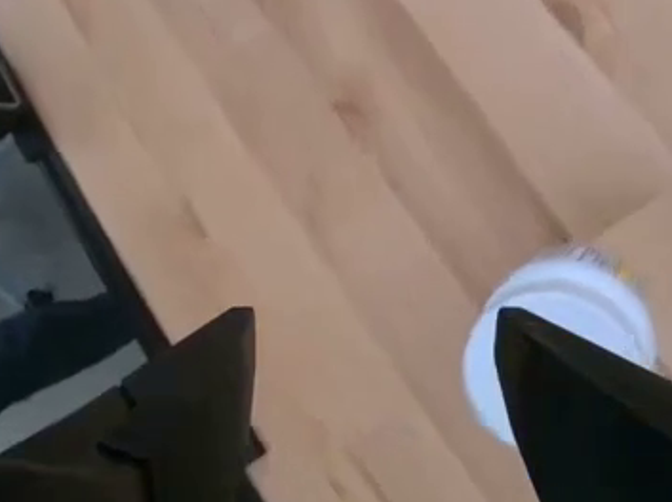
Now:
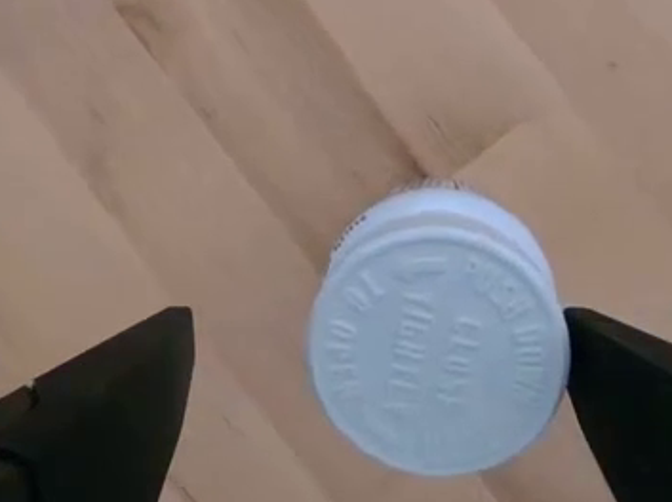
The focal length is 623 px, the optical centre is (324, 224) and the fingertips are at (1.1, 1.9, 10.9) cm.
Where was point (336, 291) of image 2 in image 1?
[482, 330]
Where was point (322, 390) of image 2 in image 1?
[471, 392]
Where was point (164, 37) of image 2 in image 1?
[366, 128]
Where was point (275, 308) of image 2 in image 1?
[442, 338]
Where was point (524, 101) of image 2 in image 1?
[656, 185]
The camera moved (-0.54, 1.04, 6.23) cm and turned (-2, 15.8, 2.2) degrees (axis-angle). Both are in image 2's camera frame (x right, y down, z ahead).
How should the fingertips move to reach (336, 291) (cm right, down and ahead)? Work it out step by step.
Same point in image 1: (482, 330)
Lens distortion: small
Without the rotation = (482, 330) rotated by (2, -15.8, -2.2) degrees = (310, 302)
Parallax in x = 310 - 336 = -26 px
Pixels from centre = 310 - 324 = -14 px
Depth = (focal length * move right - pixels from centre * move ahead) / parallax = (623 * (-0.54) - (-14) * 6.23) / (-26) = (-336.42 - (-87.22)) / (-26) = -249.2 / (-26) = 9.6 cm
Right of the camera = (x - centre x) * depth / focal length = (336 - 324) * 9.6 / 623 = 0.2 cm
Down from the camera = (y - centre y) * depth / focal length = (291 - 224) * 9.6 / 623 = 1.0 cm
From the fingertips = (right, down, depth) - fingertips = (0.2, 1.0, 9.6) - (1.1, 1.9, 10.9) = (-0.9, -0.9, -1.3) cm
Is that point where the fingertips would close? maybe
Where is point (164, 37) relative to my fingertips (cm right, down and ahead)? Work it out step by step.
Same point in image 1: (366, 128)
Lens distortion: small
Without the rotation = (366, 128) rotated by (2, -15.8, -2.2) degrees = (188, 105)
Parallax in y = 105 - 37 = 68 px
Pixels from centre = 105 - 224 = -119 px
Depth = (focal length * move down - pixels from centre * move ahead) / parallax = (623 * 1.04 - (-119) * 6.23) / 68 = (647.92 - (-741.37)) / 68 = 1389.29 / 68 = 20.4 cm
Right of the camera = (x - centre x) * depth / focal length = (164 - 324) * 20.4 / 623 = -5.2 cm
Down from the camera = (y - centre y) * depth / focal length = (37 - 224) * 20.4 / 623 = -6.1 cm
From the fingertips = (right, down, depth) - fingertips = (-5.2, -6.1, 20.4) - (1.1, 1.9, 10.9) = (-6.3, -8.0, 9.5) cm
Is that point where the fingertips would close? no
